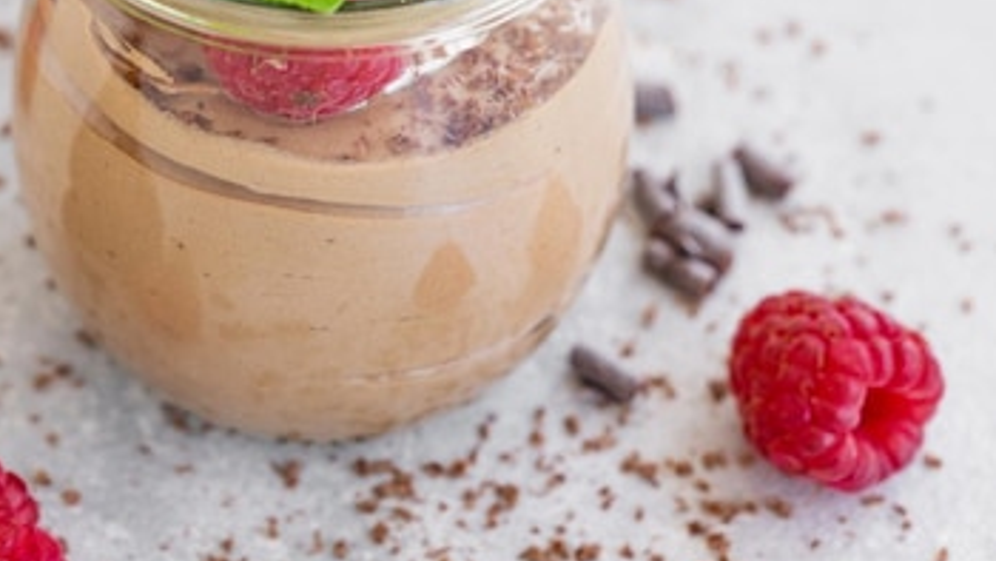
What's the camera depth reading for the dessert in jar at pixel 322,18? 39.9 cm, roughly.
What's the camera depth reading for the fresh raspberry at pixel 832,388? 42.9 cm, roughly.
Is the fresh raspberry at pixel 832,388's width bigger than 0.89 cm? yes
